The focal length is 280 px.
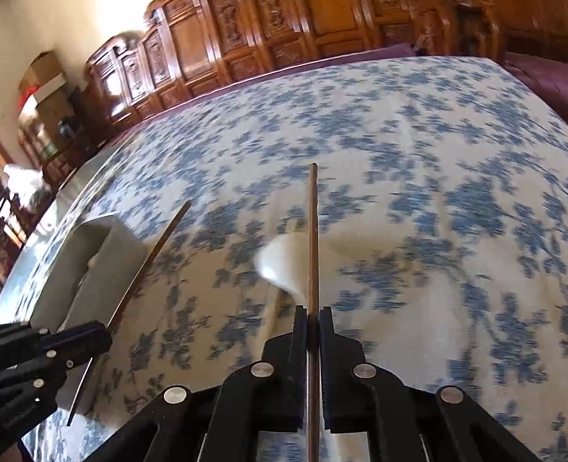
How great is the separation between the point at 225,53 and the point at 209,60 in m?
0.099

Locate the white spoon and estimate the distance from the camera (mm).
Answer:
(279, 263), 166 mm

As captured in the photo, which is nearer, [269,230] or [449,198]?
[449,198]

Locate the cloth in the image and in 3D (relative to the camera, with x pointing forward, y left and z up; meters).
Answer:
[450, 145], at (0.235, -0.164, 0.089)

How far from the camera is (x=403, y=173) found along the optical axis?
0.229 metres

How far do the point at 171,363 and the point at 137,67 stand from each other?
1.745 metres

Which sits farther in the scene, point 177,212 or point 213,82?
point 213,82

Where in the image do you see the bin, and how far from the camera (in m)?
(102,253), 0.224 m

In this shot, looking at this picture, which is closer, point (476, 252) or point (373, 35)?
point (476, 252)

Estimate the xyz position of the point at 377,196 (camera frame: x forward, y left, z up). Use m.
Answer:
(0.222, -0.077, 0.029)

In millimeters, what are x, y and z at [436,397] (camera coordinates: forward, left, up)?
(60, -42, -47)

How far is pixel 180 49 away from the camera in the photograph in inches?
46.13

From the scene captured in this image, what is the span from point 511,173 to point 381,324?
187mm

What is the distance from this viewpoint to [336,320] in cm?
16.3

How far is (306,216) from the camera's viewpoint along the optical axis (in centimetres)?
23.3

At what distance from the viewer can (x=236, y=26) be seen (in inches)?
40.98

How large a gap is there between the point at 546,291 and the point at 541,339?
1.38 inches

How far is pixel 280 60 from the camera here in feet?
3.586

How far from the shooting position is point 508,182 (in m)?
0.180

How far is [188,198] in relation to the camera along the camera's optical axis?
32.7cm
